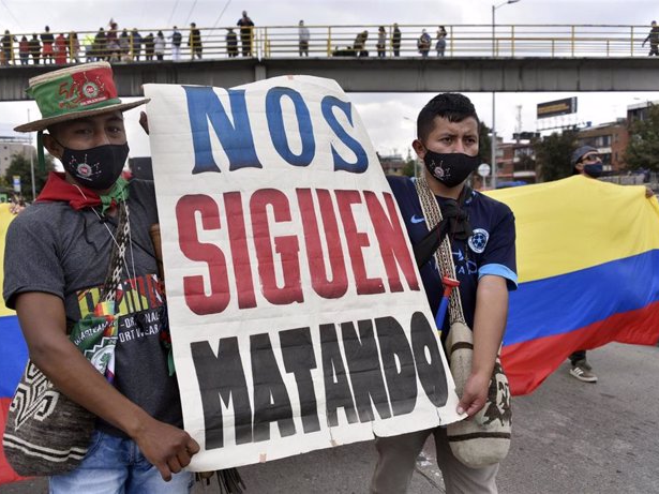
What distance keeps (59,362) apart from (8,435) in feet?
1.05

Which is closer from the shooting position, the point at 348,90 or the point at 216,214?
the point at 216,214

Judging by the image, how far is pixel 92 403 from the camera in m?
1.43

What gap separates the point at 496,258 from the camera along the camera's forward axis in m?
2.09

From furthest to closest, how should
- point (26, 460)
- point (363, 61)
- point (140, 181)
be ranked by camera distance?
point (363, 61) → point (140, 181) → point (26, 460)

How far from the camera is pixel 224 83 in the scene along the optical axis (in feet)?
69.2

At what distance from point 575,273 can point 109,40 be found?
22.6m

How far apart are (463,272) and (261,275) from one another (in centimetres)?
79

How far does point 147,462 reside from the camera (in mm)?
1687

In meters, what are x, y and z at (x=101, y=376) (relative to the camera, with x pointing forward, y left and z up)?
(1.45, 0.59, -0.34)

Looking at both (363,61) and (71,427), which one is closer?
(71,427)

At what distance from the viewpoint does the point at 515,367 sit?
4410mm

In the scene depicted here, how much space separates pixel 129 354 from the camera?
1574 millimetres

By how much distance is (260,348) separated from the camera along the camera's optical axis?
1.67 meters

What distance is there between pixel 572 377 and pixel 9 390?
4.58m

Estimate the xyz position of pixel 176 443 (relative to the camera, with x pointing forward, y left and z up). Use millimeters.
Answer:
(1457, 399, -511)

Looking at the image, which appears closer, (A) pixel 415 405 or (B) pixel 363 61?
(A) pixel 415 405

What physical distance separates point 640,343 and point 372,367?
163 inches

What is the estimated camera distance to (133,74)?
2141 cm

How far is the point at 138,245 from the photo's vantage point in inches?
65.4

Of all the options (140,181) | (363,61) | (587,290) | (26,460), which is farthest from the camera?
(363,61)

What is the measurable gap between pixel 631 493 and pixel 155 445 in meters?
2.93

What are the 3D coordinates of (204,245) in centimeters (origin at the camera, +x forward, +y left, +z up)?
(169, 38, 0)
